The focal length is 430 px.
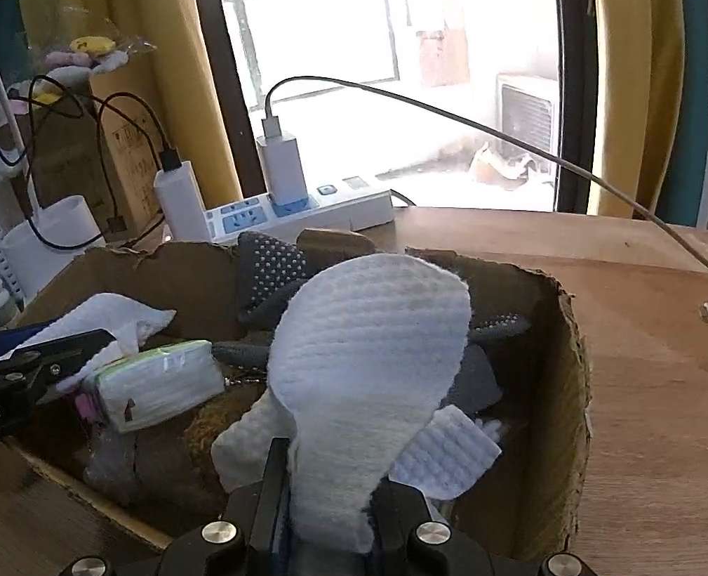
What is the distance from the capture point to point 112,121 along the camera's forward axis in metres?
0.358

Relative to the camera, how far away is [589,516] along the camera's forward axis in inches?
5.36

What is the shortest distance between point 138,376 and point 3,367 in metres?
0.056

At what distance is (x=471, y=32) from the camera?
1337mm

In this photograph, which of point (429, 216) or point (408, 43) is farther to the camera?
point (408, 43)

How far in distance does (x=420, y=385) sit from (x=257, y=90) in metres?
2.010

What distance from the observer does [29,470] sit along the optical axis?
0.600 feet

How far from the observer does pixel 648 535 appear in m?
0.122

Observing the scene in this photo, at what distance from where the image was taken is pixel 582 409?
10.3cm

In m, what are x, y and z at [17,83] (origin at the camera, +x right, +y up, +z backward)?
(-0.383, 0.257, -0.351)

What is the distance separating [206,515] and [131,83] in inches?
17.77

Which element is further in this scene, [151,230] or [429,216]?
[151,230]

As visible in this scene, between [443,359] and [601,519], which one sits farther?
[601,519]

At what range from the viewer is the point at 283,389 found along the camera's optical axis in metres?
0.100

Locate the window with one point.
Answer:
(384, 37)

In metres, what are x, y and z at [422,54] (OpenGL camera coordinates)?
(0.275, 0.913, -1.500)

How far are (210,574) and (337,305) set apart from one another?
0.067 metres

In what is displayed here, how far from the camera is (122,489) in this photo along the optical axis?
0.155 metres
